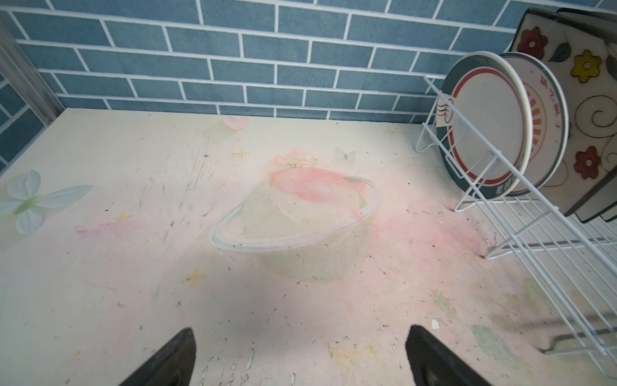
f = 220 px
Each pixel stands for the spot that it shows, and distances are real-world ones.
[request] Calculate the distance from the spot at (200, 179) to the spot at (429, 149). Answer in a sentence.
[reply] That's roughly 44 centimetres.
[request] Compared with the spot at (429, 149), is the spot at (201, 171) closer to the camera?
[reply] yes
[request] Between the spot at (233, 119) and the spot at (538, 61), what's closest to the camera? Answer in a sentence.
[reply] The spot at (538, 61) is in front.
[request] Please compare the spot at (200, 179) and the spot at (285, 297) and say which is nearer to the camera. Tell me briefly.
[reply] The spot at (285, 297), I think.
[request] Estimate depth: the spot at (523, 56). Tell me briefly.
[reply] Close to 26 centimetres.
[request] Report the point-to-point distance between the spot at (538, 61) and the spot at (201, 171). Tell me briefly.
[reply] Estimated: 46 centimetres.
